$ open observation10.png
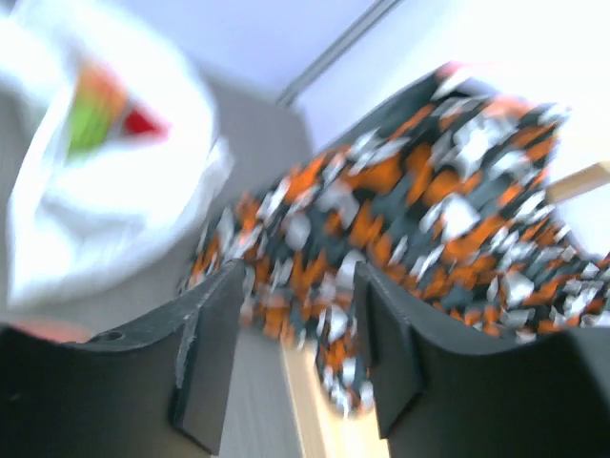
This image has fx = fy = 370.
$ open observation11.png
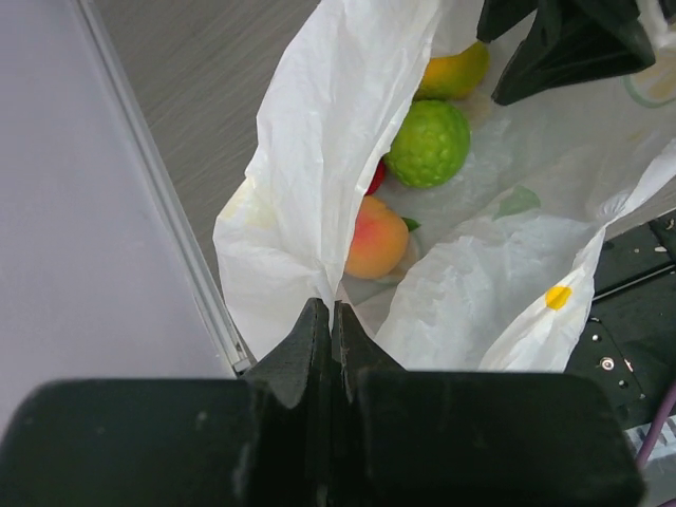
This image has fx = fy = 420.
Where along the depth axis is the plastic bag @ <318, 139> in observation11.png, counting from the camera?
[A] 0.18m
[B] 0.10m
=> A
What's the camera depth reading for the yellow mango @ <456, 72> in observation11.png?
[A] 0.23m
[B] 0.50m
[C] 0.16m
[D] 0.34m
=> D
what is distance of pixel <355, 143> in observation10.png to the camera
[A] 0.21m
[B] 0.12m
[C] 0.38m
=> C
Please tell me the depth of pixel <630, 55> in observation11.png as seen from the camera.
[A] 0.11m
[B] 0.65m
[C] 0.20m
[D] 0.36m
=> C
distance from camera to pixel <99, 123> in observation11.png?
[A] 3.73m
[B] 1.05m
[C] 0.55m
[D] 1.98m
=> C
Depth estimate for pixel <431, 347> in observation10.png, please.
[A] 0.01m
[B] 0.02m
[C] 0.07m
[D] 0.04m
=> C
